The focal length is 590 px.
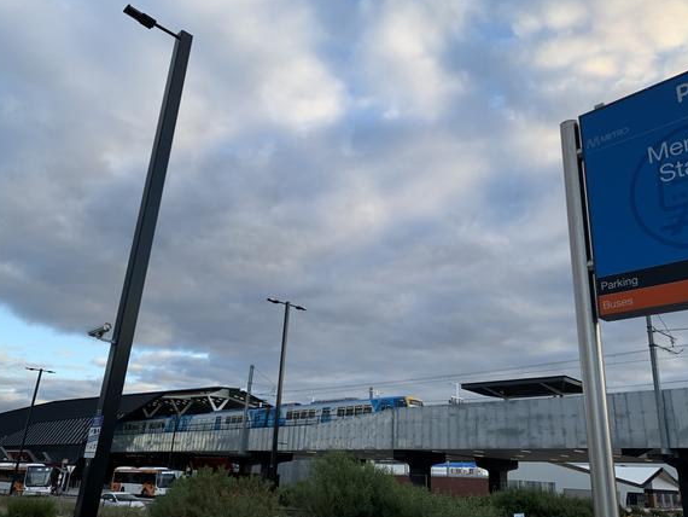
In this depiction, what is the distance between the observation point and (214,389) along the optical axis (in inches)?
2769

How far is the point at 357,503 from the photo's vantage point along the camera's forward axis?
1190 centimetres

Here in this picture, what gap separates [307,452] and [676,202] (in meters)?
50.0

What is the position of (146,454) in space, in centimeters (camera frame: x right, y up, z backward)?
(-2488, -2475, -7574)

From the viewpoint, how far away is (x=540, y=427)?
34.6 m

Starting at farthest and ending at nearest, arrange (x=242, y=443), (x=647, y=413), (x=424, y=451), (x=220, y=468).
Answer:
(x=242, y=443) > (x=424, y=451) > (x=647, y=413) > (x=220, y=468)

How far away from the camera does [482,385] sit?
39812 millimetres

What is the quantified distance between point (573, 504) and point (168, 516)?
1005 inches

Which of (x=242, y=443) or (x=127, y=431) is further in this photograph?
(x=127, y=431)

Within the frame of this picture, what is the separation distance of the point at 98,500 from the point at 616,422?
29553mm

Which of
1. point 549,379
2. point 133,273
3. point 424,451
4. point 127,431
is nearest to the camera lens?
point 133,273

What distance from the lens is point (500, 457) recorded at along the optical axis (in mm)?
46861

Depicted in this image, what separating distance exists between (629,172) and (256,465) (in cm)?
6742

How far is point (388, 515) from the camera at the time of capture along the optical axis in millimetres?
11937

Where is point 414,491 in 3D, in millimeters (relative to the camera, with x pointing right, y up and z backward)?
(1533, -5032, -12839)

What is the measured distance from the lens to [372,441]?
4419 cm

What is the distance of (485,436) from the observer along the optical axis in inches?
1462

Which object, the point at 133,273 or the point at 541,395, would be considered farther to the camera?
the point at 541,395

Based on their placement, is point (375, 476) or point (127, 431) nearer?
point (375, 476)

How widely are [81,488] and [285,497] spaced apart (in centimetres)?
367

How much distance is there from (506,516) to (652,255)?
874 inches

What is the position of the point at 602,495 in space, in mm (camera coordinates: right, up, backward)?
(2377, -2177, -5391)

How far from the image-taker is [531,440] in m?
34.9
